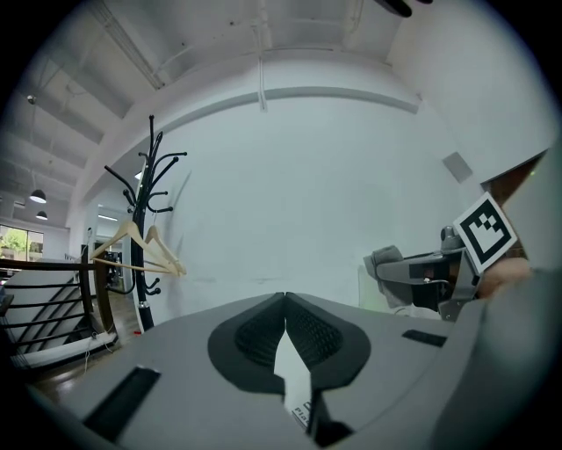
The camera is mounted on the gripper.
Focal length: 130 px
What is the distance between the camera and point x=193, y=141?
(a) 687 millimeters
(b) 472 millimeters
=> a
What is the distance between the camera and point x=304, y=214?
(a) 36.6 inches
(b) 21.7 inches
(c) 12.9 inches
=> b
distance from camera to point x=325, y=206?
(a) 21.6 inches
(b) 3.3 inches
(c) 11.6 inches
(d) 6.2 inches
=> a
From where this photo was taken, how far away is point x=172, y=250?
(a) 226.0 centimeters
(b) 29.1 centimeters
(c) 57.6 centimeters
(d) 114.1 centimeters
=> c
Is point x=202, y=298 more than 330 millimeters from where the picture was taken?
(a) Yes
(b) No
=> a
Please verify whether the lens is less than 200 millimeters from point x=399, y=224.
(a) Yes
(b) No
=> b
